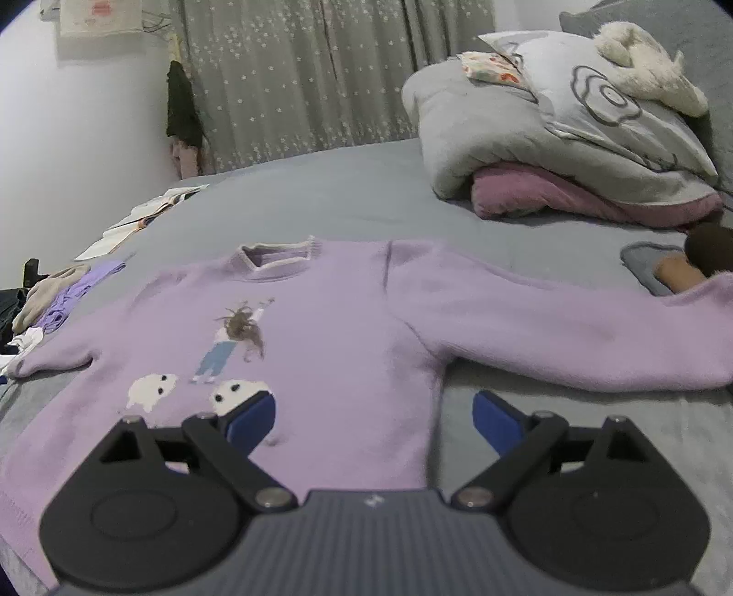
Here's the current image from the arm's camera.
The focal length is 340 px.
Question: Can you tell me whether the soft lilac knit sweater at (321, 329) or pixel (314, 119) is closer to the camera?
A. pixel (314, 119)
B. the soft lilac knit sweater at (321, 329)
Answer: B

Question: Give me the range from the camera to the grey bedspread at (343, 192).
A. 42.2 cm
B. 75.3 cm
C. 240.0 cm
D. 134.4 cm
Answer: B

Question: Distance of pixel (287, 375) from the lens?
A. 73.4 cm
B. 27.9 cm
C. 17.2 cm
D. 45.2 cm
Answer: B

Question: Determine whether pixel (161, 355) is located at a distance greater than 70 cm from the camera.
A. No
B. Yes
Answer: A

